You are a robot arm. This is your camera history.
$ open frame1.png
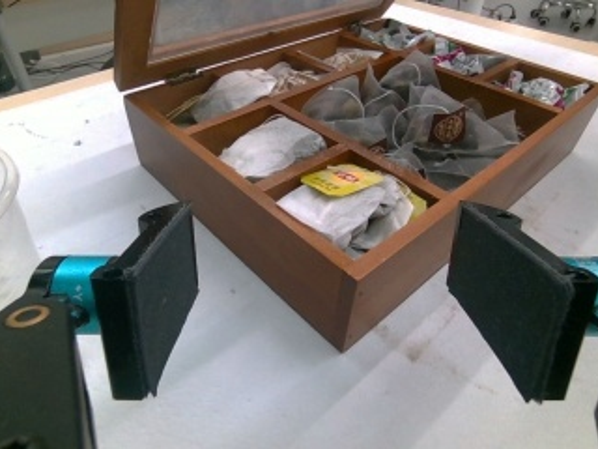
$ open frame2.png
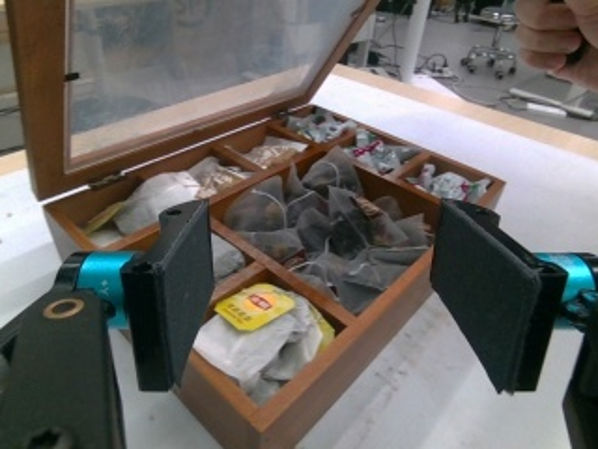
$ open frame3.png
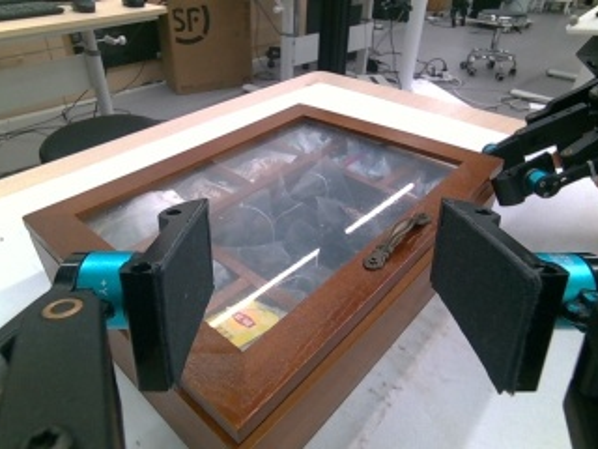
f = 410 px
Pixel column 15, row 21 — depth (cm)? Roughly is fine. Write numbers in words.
One hundred fourteen centimetres

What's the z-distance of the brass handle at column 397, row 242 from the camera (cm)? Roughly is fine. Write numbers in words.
Twenty-three centimetres

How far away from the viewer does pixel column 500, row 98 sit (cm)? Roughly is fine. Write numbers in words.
Two hundred seventy-three centimetres

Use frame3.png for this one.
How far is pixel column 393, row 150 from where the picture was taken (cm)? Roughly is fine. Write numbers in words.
Thirty-four centimetres

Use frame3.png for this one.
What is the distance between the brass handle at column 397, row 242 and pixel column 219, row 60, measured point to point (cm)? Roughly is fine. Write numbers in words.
Two hundred sixty-six centimetres

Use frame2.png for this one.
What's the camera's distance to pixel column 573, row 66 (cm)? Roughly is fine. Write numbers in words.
Thirty centimetres

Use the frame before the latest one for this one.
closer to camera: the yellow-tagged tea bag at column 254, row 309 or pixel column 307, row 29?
The yellow-tagged tea bag at column 254, row 309

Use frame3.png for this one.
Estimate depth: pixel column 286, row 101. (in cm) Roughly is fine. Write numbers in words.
Fifty-nine centimetres

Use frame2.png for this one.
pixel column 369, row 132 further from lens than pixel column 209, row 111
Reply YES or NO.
YES

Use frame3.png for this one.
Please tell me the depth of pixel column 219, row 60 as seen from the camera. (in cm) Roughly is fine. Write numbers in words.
Two hundred sixty centimetres

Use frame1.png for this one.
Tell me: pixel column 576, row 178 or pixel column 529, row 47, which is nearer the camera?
Pixel column 576, row 178

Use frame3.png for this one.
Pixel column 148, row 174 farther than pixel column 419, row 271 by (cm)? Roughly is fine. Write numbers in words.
Six centimetres

